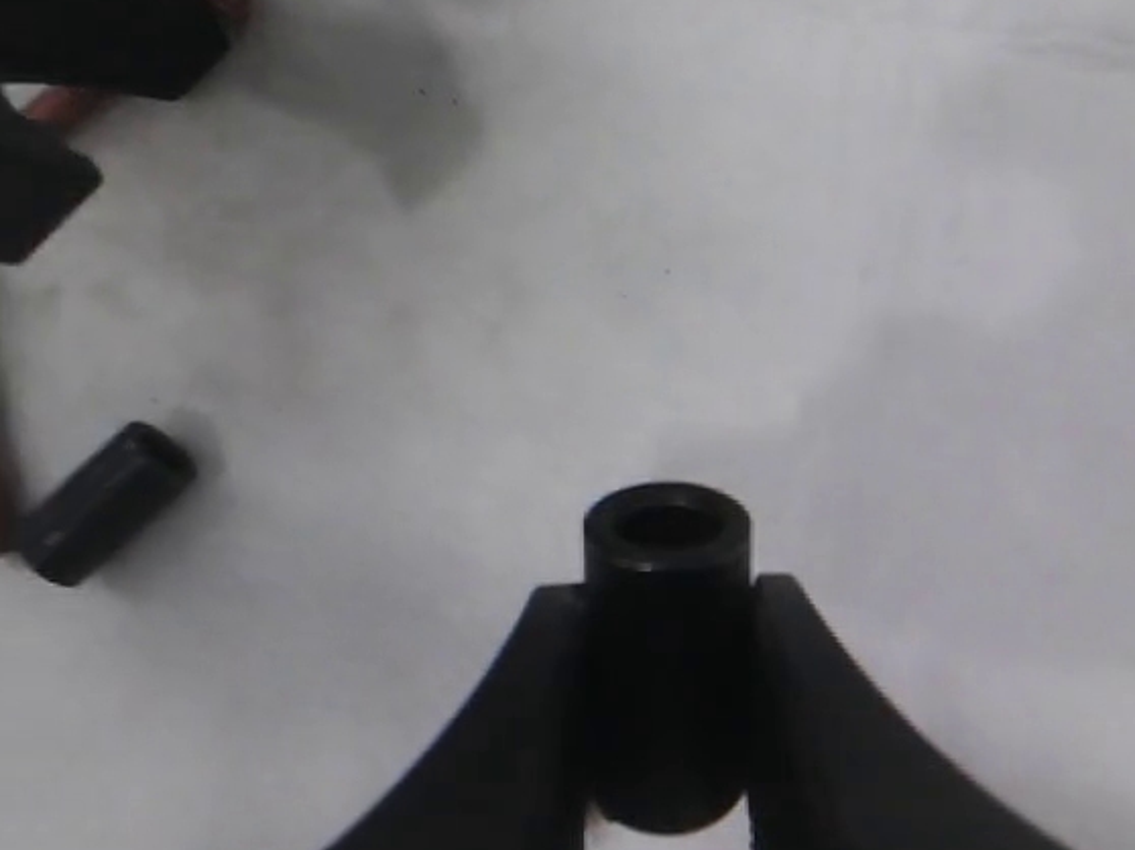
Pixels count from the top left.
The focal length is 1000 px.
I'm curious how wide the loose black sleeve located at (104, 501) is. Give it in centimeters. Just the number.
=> 1.8
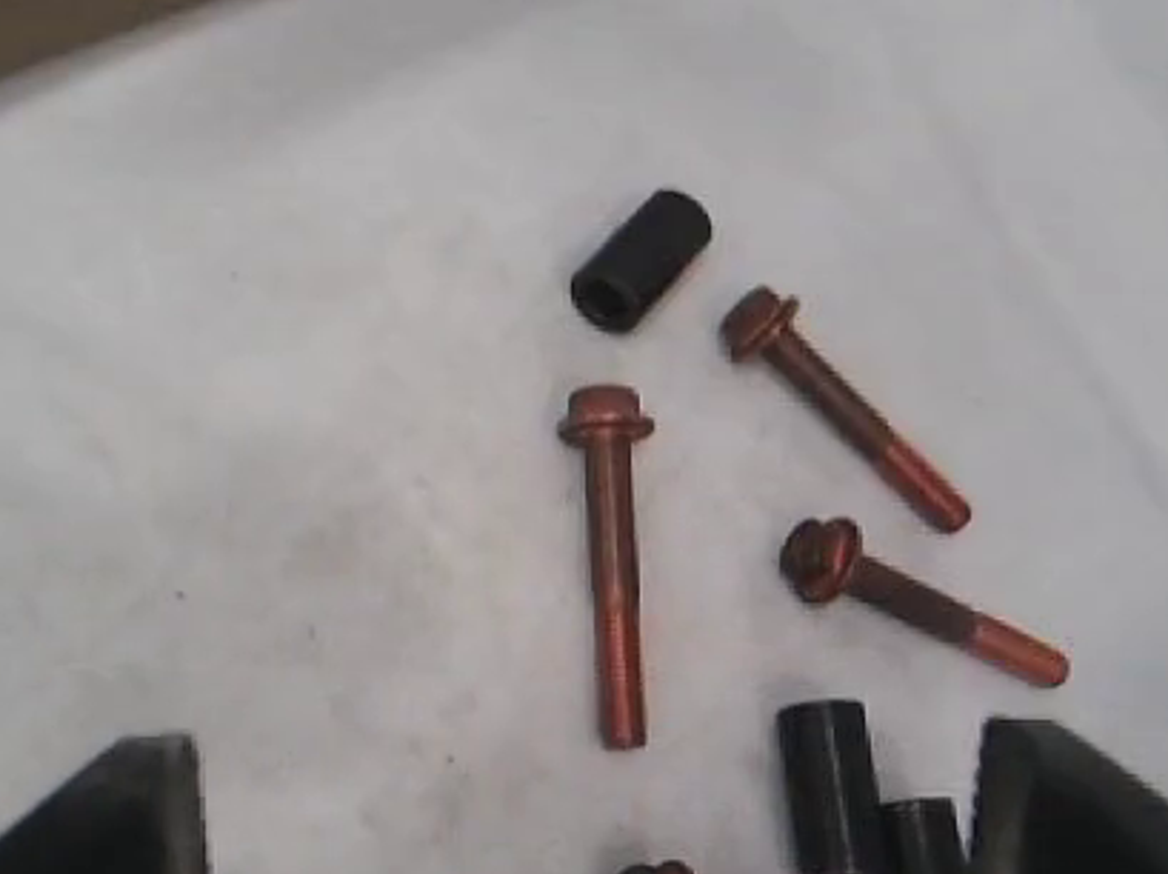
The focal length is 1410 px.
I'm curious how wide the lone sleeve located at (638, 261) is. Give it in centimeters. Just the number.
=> 1.8
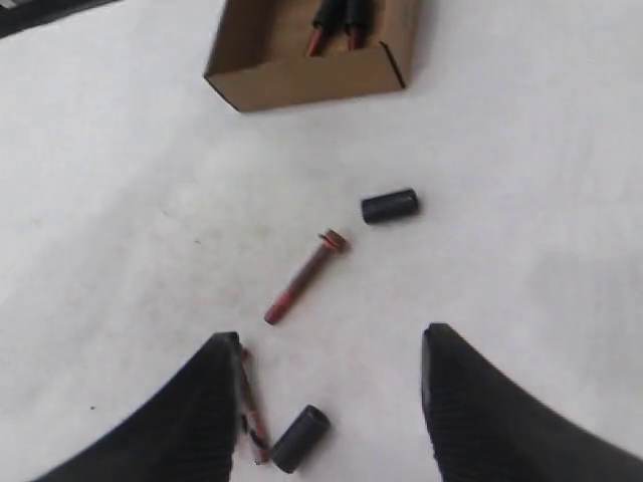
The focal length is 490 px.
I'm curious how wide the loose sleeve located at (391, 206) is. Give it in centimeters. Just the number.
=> 1.9
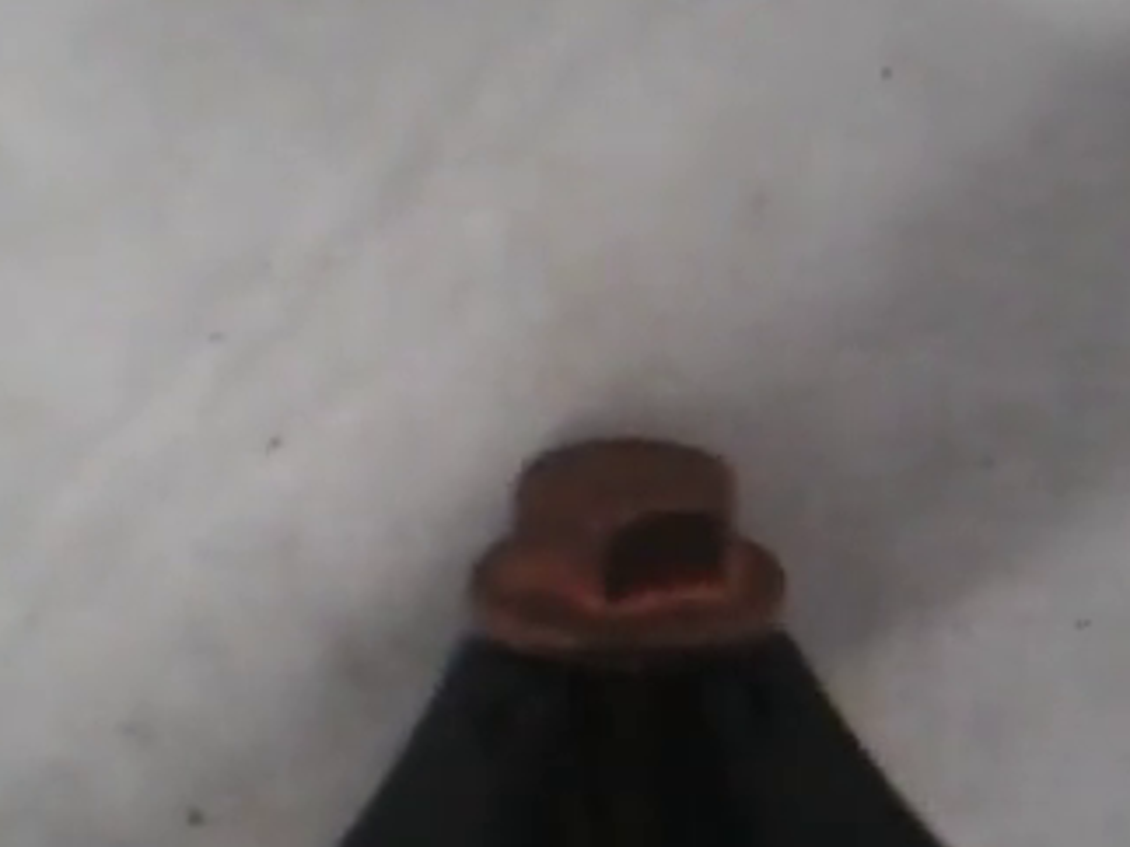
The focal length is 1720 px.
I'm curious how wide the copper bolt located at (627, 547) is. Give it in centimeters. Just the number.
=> 1.8
